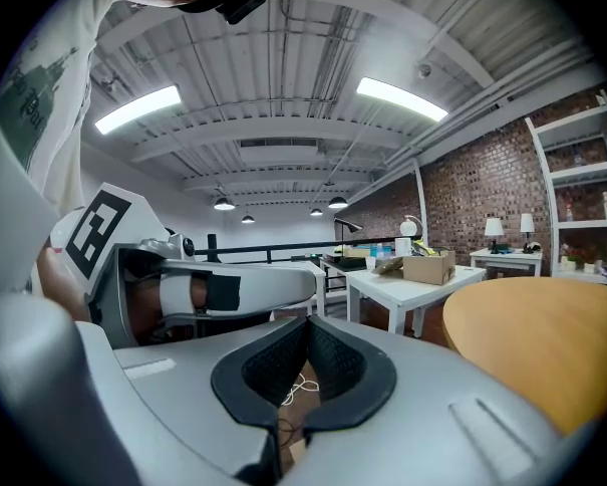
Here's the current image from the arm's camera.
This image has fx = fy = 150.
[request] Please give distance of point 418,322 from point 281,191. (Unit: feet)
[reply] around 17.1 feet
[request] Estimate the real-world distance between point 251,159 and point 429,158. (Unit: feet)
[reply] around 11.1 feet
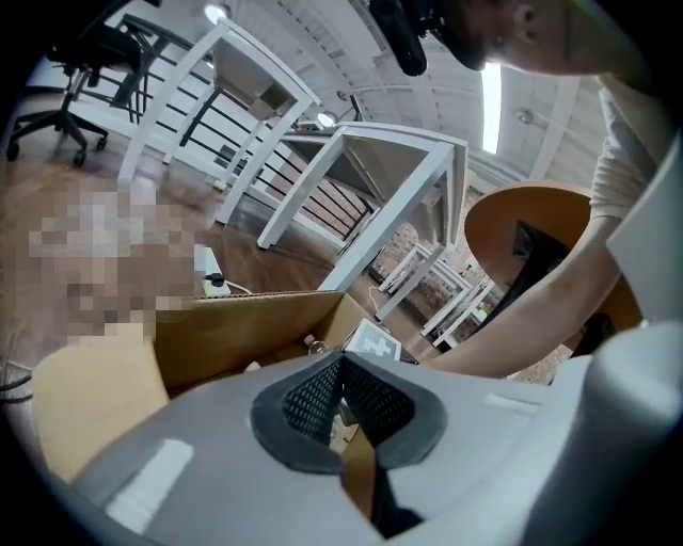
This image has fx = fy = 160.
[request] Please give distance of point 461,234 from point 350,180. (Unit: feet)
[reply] around 6.4 feet
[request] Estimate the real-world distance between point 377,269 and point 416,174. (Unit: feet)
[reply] around 8.1 feet
